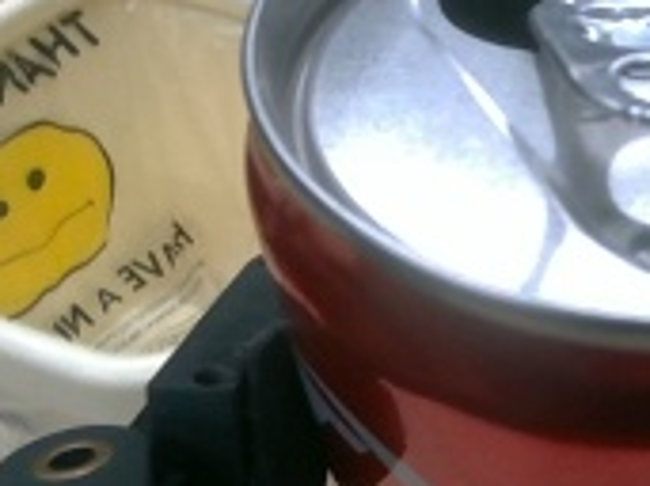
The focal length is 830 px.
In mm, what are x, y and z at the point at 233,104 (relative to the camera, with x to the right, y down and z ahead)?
(-34, -55, 339)

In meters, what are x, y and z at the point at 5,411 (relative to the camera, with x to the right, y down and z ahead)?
(-0.076, 0.041, 0.221)

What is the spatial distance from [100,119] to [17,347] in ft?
0.553

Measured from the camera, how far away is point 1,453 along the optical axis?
236mm

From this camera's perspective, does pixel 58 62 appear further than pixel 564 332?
Yes

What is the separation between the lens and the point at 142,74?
0.349 meters

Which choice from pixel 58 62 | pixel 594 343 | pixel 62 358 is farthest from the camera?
pixel 58 62

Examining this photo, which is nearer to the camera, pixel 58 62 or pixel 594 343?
pixel 594 343

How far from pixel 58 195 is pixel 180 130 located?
0.178 feet

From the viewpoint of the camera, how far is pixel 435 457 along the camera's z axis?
6.3 centimetres

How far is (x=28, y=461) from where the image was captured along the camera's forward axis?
71mm

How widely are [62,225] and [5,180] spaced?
33 millimetres

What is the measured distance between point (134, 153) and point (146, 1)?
0.066 m

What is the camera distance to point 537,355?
0.168ft

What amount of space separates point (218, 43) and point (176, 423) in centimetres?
26.6

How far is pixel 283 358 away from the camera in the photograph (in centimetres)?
8.3

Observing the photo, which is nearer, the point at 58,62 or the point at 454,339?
the point at 454,339

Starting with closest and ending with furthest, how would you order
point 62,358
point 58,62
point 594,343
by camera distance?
1. point 594,343
2. point 62,358
3. point 58,62

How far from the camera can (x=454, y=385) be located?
2.21 inches

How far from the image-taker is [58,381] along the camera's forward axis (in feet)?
0.633

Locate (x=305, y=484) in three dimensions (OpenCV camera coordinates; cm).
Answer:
(-0.2, 2.4, 8.6)

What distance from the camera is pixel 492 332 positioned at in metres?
0.052
